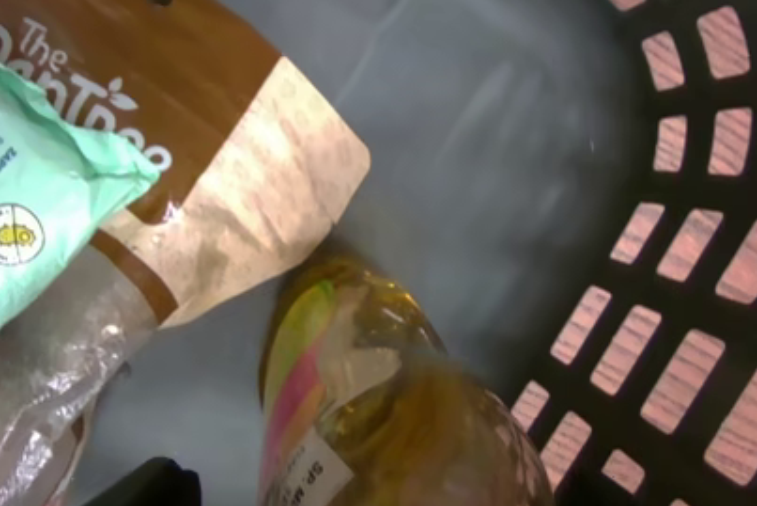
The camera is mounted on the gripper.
1. Does moving the gripper forward 5 cm result in the fingertips stopping short of the brown pouch at column 203, row 143? (Y/N)
Y.
2. In which horizontal direction in the image should the gripper be moved to increase its clearance from the brown pouch at column 203, row 143?
right
